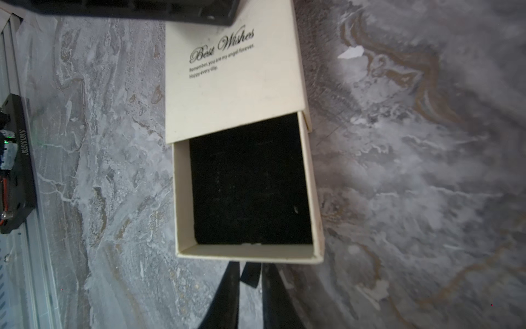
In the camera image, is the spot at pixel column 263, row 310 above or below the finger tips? below
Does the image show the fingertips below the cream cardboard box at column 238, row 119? yes
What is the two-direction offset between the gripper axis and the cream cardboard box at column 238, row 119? 0.8 centimeters to the left; 6.4 centimeters up
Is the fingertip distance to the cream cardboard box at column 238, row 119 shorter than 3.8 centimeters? no
